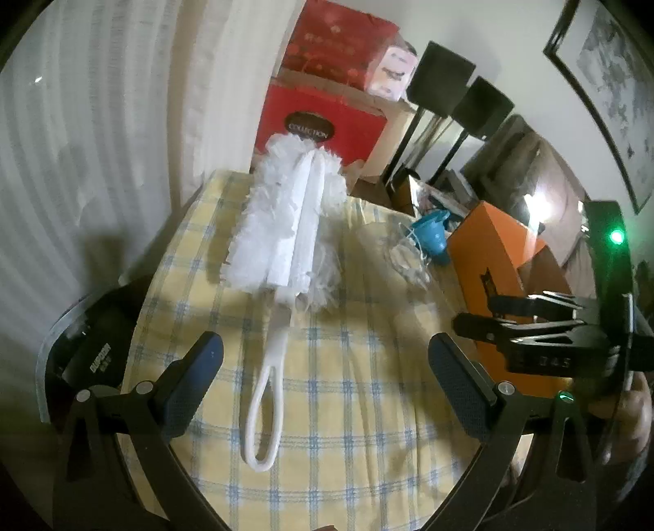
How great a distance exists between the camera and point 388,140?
0.616m

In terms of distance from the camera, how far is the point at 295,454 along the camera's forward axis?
0.148m

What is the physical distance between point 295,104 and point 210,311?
470 millimetres

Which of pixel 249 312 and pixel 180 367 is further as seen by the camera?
pixel 249 312

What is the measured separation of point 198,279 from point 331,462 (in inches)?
7.54

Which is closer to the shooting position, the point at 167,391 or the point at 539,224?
the point at 167,391

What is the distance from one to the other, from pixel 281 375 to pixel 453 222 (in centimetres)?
71.6

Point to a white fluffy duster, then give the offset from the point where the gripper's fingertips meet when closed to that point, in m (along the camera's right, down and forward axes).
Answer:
(285, 228), offset (-0.033, -0.065, 0.084)

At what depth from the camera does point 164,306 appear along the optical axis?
183 mm

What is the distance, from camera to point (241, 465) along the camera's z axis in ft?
0.428

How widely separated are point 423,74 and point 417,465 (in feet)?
2.709

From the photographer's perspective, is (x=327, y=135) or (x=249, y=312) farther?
(x=327, y=135)

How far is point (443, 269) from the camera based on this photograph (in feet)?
1.077

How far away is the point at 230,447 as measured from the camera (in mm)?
137

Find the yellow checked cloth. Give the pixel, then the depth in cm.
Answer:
[335, 409], 17.9 cm

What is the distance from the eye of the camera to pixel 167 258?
8.23 inches

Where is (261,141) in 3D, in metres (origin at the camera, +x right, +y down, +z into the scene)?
(-0.149, -0.289, 0.537)

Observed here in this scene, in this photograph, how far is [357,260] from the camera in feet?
0.927

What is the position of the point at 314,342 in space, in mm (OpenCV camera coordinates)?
(-9, 67, 209)
